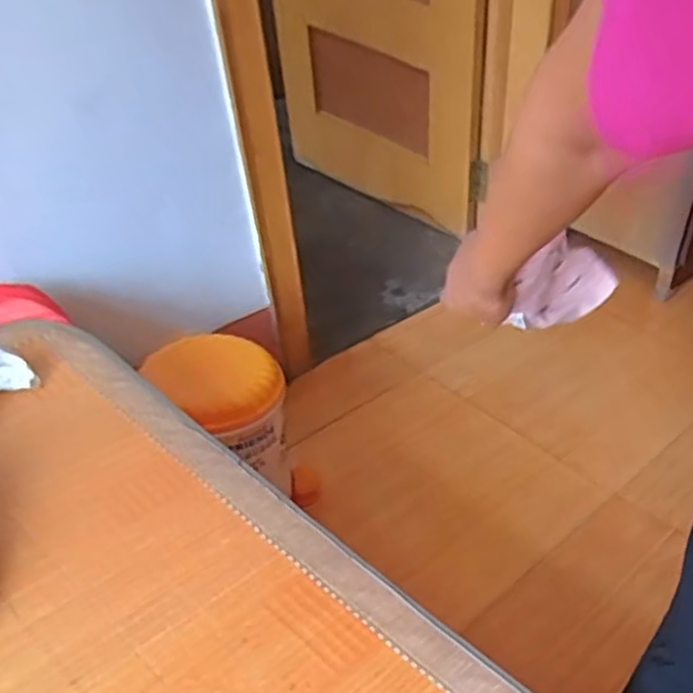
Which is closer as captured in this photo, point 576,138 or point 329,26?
point 576,138

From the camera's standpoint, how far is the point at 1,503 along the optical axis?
89.3 cm

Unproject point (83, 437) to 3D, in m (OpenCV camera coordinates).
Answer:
(-0.321, 0.131, 0.986)

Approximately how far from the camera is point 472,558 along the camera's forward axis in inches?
48.85

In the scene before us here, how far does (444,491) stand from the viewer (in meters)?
1.41

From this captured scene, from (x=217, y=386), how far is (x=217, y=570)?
0.51 metres

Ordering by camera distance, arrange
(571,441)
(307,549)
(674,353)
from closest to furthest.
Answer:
(307,549), (571,441), (674,353)

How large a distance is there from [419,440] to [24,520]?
2.878 ft

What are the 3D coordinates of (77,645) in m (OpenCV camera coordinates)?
(-0.266, 0.306, 0.729)

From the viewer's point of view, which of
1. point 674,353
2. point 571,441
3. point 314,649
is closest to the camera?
point 314,649

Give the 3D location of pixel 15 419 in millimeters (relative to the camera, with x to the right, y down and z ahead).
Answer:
(-403, 112, 1011)

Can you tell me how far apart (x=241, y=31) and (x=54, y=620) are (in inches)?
42.81

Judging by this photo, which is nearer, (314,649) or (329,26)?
(314,649)

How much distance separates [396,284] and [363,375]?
41.0 cm

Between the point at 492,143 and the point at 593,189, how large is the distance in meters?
1.70

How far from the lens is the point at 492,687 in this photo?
628 millimetres

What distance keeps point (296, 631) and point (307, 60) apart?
212.6 cm

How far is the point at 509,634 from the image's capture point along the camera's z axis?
3.669ft

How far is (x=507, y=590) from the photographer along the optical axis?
3.895 ft

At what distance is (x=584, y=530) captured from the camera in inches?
51.69

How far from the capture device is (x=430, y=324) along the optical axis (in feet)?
6.34

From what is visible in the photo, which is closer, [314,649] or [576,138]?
[576,138]

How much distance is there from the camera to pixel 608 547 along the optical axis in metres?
1.26
